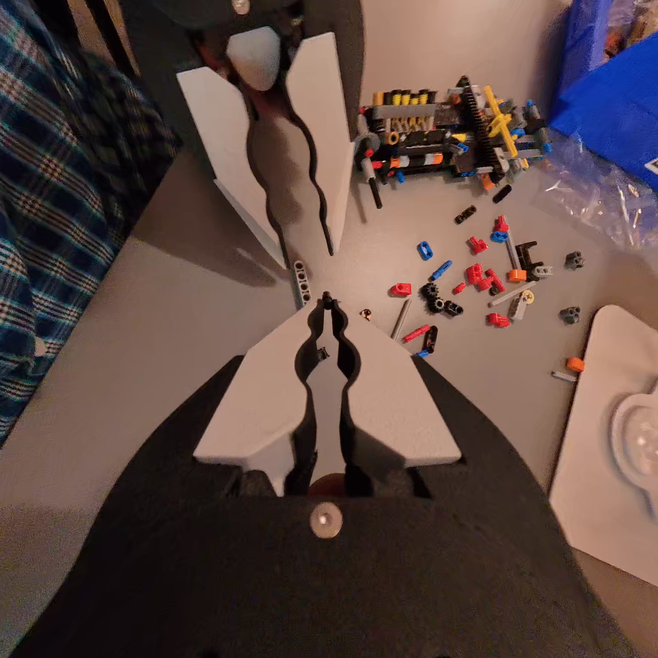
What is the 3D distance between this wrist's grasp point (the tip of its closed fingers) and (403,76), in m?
0.251

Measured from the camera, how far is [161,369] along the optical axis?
17.6cm

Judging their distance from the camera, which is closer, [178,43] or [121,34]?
[178,43]

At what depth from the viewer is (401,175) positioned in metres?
0.228

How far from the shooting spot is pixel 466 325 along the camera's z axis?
0.776 feet

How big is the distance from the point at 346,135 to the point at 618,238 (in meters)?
0.323

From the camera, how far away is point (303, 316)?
0.380 ft

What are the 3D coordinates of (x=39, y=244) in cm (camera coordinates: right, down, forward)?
(-14.6, -4.3, 13.9)

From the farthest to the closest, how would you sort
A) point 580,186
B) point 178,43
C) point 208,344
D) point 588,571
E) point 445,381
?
1. point 580,186
2. point 588,571
3. point 208,344
4. point 178,43
5. point 445,381

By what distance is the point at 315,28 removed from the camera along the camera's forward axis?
116 millimetres

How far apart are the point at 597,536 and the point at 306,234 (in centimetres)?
35.3

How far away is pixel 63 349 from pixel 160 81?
0.503 feet

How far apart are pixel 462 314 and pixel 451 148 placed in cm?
13.8

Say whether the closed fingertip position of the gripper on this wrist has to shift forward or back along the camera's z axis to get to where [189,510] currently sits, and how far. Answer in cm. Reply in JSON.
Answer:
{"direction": "back", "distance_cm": 10.2}

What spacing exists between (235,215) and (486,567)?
8.62 inches

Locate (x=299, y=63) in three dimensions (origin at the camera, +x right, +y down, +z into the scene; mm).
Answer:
(-13, -117, 121)

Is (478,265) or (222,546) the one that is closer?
(222,546)

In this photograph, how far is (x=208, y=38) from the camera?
0.371 ft

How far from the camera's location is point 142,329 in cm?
17.7

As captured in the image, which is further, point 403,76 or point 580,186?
point 580,186

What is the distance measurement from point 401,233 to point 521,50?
27.3 centimetres

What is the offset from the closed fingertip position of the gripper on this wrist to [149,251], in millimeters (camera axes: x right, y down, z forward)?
(-120, -37, 31)

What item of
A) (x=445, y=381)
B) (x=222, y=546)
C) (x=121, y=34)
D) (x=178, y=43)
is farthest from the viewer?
(x=121, y=34)

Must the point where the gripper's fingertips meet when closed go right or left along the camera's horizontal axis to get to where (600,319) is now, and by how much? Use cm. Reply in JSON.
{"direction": "right", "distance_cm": 26.6}

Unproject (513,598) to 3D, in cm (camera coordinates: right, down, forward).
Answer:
(2.7, 4.0, 4.1)

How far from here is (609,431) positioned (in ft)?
0.834

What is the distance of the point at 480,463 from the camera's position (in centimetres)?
6.3
